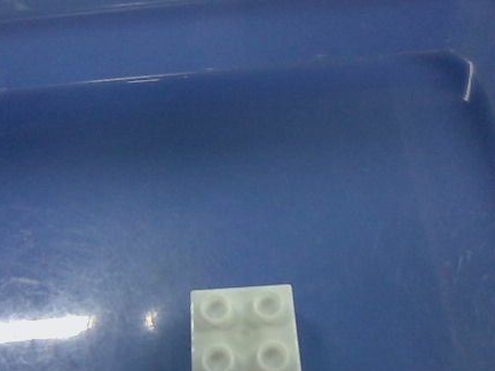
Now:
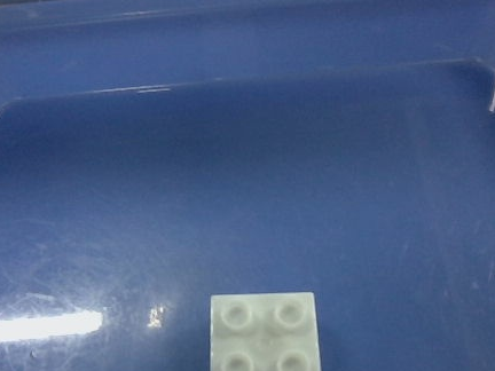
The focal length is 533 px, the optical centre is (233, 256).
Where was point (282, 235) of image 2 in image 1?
[261, 220]
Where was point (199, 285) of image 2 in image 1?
[181, 268]
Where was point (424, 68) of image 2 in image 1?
[400, 59]
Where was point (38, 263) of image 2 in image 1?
[22, 249]
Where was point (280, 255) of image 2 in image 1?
[258, 240]
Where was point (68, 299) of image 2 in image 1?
[51, 283]
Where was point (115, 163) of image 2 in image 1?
[98, 152]
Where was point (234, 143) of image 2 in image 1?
[215, 132]
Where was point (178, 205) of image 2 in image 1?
[159, 192]
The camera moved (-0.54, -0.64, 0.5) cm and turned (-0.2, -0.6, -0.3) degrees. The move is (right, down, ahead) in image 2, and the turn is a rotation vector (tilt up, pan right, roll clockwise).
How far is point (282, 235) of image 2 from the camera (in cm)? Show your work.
Same point in image 1: (261, 220)
Lens distortion: small
Corrected for the turn = (261, 220) rotated by (0.2, 0.6, 0.3) degrees = (267, 218)
Disparity in y = 218 - 235 = -17 px
Pixels from centre = 218 - 256 = -38 px
Depth = (focal length * move down - pixels from centre * move ahead) / disparity = (533 * (-0.64) - (-38) * 0.5) / (-17) = (-341.12 - (-19)) / (-17) = -322.12 / (-17) = 18.9 cm
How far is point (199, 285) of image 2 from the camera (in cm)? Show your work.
Same point in image 1: (181, 268)
Lens distortion: small
Corrected for the turn = (181, 268) rotated by (0.2, 0.6, 0.3) degrees = (187, 266)
Disparity in y = 266 - 285 = -19 px
Pixels from centre = 266 - 256 = 10 px
Depth = (focal length * move down - pixels from centre * move ahead) / disparity = (533 * (-0.64) - 10 * 0.5) / (-19) = (-341.12 - 5) / (-19) = -346.12 / (-19) = 18.2 cm
